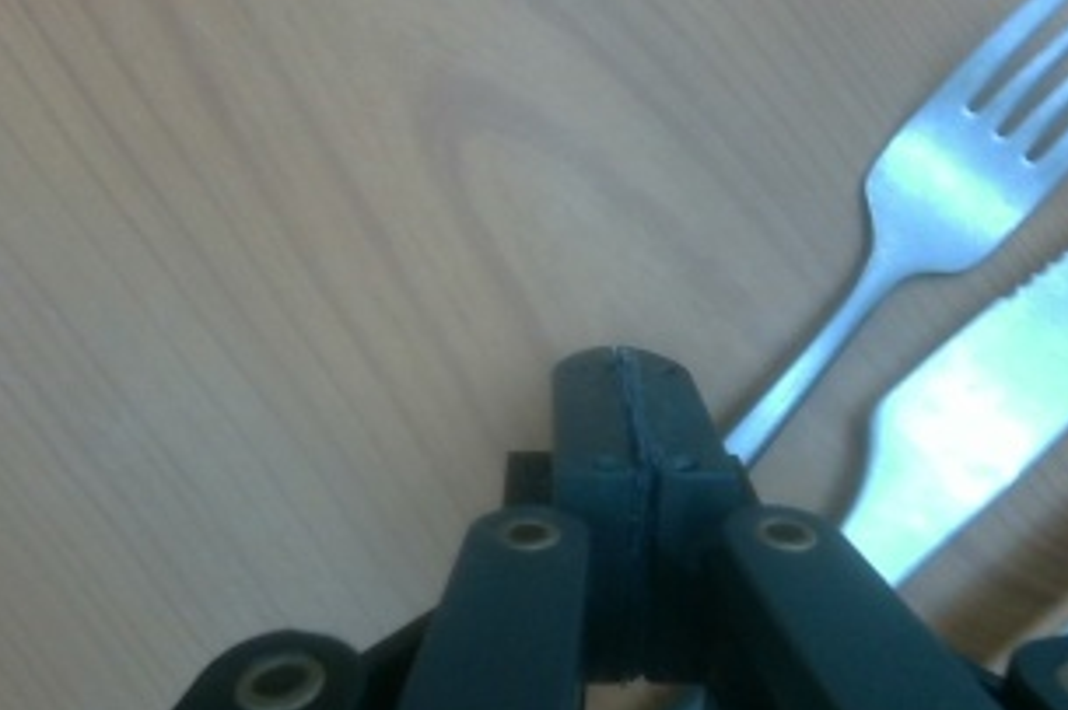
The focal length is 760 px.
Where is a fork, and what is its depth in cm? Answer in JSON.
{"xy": [1003, 134], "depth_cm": 12.3}
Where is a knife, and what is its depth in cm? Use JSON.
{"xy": [1006, 382], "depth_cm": 11.2}
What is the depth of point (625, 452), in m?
0.08
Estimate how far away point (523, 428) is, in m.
0.12
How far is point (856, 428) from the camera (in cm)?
11.7
